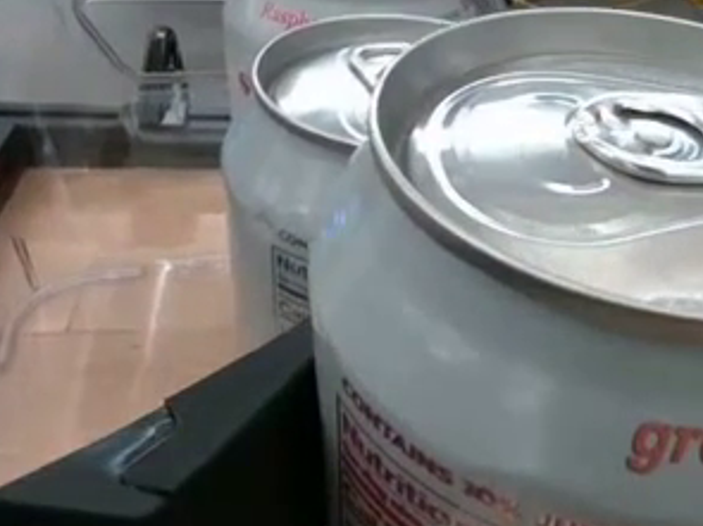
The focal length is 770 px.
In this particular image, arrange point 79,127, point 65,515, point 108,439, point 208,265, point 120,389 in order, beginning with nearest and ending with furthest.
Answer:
point 65,515 → point 108,439 → point 120,389 → point 208,265 → point 79,127

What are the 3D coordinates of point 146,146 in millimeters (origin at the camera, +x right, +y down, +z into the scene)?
(-87, -51, 351)

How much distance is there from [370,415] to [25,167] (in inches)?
11.85

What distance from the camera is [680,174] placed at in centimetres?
6.7

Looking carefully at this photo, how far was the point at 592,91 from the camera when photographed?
0.079 m

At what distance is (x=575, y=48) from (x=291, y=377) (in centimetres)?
4.9

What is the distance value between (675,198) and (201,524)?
0.163 ft

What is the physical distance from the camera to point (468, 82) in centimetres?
8.2

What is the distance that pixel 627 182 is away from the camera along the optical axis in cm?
6.8

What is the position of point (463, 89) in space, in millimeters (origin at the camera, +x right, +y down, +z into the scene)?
(12, -18, 80)

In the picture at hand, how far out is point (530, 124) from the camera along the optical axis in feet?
0.248

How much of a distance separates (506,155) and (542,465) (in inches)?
1.13

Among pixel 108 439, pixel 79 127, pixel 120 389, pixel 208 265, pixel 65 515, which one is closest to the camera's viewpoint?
pixel 65 515

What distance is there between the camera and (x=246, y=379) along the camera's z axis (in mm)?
85

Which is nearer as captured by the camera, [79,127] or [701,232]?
[701,232]

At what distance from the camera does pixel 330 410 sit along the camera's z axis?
0.082 m

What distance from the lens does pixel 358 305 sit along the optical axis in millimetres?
71

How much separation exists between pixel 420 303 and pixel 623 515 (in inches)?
0.93

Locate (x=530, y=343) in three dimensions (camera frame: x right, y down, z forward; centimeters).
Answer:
(1.4, 0.6, 6.0)

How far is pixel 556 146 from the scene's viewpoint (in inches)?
2.87

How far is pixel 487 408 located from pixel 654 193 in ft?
0.081

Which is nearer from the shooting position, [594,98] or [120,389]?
[594,98]

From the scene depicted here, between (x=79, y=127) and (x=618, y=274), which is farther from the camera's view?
(x=79, y=127)
